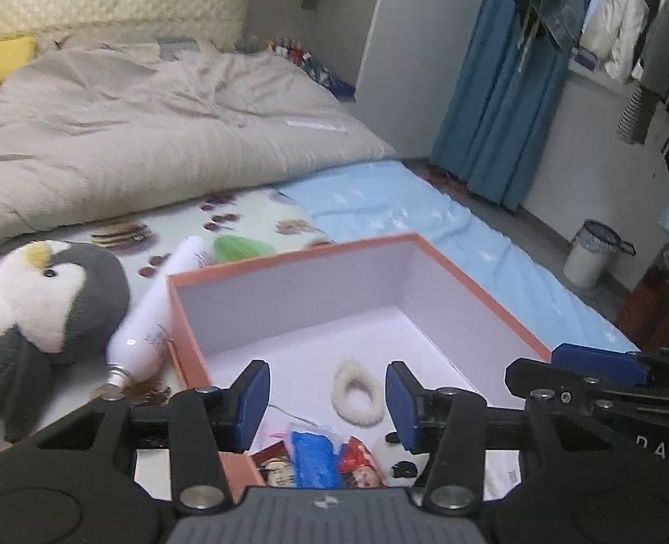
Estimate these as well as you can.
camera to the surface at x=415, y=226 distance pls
77.4 cm
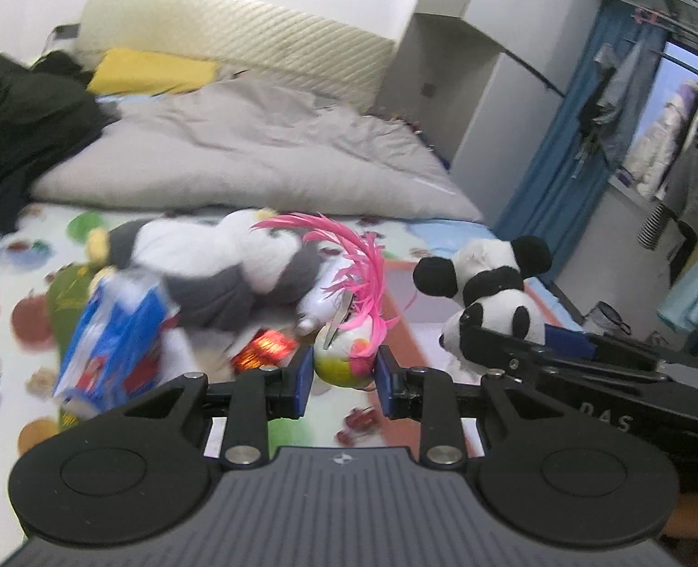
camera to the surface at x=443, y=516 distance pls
4.4 cm
